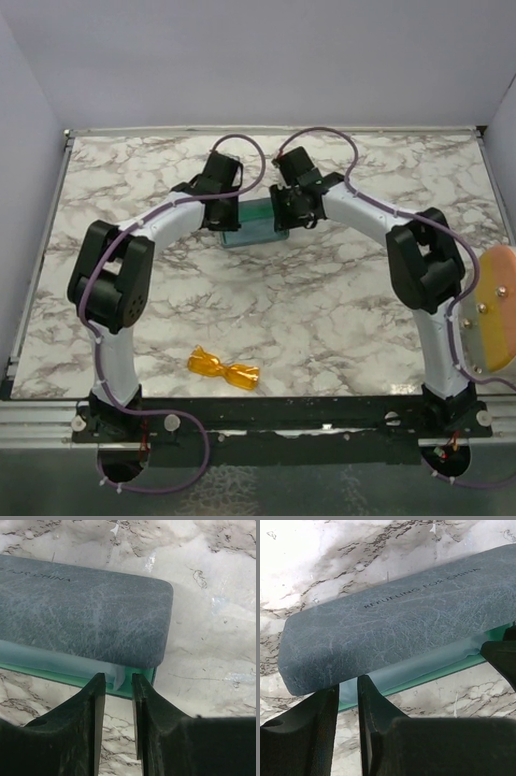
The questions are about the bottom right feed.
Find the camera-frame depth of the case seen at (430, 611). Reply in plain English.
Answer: I'd say 97 mm.
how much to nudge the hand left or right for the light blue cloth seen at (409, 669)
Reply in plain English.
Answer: Probably 49 mm right.
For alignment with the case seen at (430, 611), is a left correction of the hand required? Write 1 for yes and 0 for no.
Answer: 0
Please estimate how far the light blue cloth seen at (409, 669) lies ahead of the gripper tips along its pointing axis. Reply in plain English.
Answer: I'd say 29 mm.
